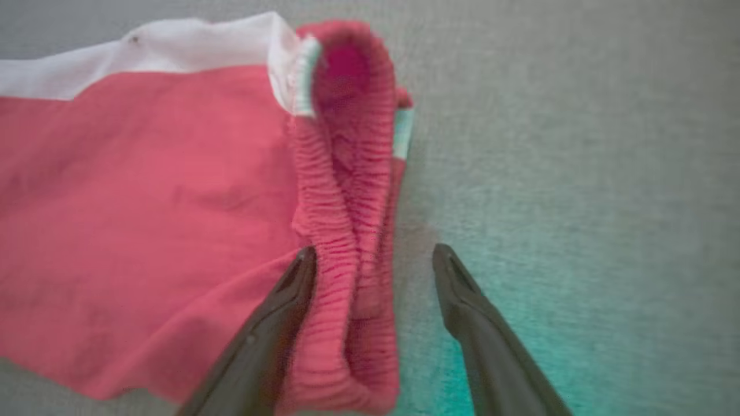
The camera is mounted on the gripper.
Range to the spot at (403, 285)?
I'd estimate 4 inches.
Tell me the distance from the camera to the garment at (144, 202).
5 inches or so.
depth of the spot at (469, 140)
Roughly 4 inches.
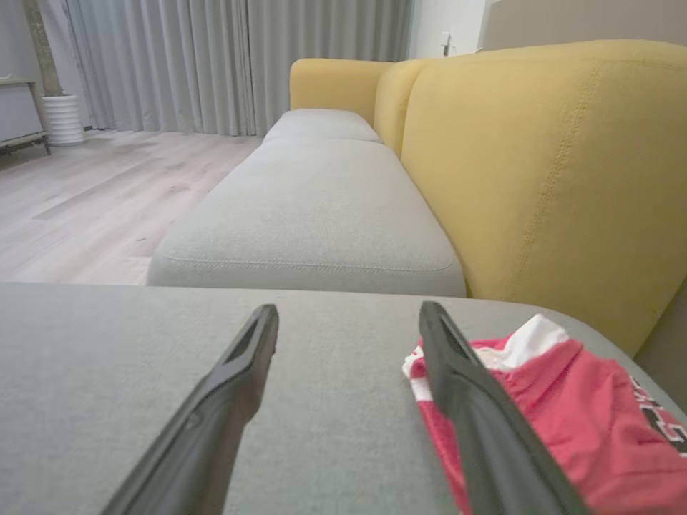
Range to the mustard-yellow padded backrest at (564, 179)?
I'd estimate 19 inches.
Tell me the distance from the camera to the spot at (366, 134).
67 inches or so.
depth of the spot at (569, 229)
Roughly 20 inches.
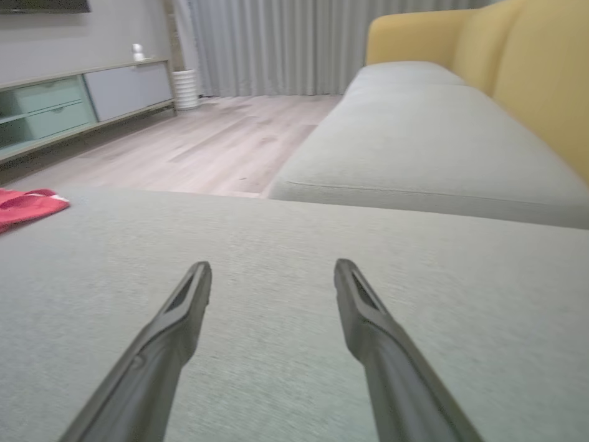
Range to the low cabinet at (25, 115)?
I'd estimate 65 inches.
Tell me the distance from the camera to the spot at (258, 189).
54 inches or so.
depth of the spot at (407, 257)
Roughly 12 inches.
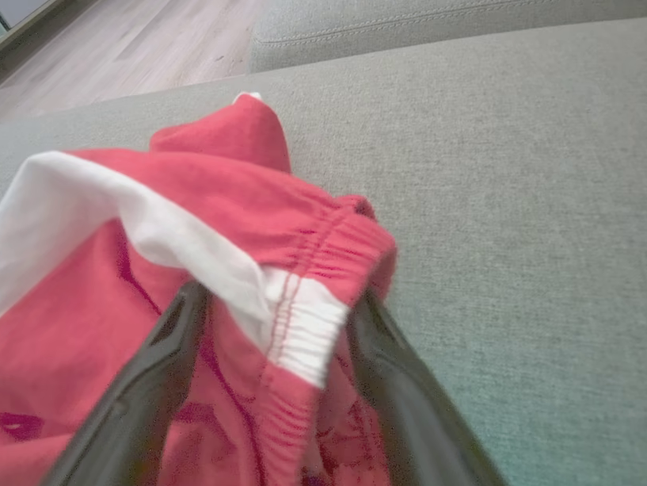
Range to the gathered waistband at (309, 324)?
I'd estimate 4 inches.
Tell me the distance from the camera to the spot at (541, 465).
5 inches or so.
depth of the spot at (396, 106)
Roughly 10 inches.
